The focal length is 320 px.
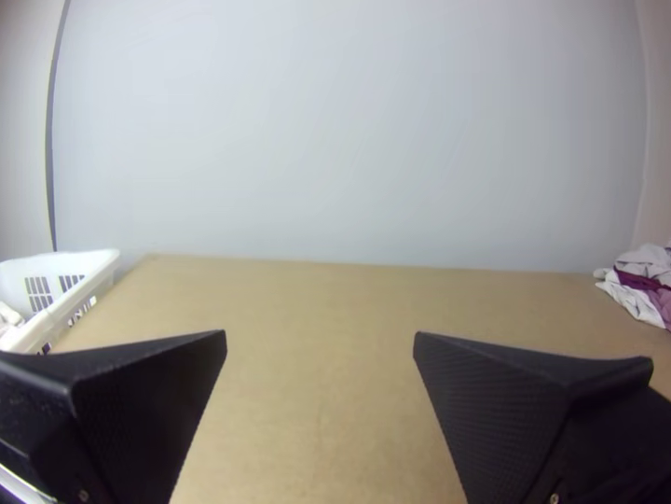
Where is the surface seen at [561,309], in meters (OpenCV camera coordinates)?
(0.410, 0.100, 0.470)

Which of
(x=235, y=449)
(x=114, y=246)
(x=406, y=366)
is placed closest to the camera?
(x=235, y=449)

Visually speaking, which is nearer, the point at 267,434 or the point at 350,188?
the point at 267,434

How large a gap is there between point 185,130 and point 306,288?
1.368 ft

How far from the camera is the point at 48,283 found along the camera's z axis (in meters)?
0.44

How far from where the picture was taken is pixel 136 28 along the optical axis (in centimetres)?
48.3

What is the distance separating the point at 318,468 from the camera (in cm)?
18.9

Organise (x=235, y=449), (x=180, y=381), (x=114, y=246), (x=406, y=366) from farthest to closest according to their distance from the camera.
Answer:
(x=114, y=246) > (x=406, y=366) > (x=235, y=449) > (x=180, y=381)

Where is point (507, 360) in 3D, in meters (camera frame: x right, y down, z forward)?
(0.038, 0.024, 0.061)

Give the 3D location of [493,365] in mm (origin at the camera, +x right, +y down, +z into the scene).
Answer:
(37, 26, 64)

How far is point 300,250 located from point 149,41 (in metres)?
0.59

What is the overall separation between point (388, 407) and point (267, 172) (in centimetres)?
50.3

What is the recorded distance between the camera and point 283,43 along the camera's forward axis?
1.767 ft

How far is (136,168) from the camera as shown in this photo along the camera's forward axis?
0.59 meters

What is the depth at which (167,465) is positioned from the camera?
59 mm

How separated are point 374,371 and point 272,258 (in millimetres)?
422

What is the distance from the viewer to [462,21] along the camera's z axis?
53.9cm

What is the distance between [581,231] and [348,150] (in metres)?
0.69

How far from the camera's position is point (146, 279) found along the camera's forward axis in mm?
432

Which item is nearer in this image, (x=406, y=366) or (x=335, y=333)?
(x=406, y=366)

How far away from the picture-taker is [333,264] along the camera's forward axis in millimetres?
573

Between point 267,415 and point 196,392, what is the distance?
179 mm
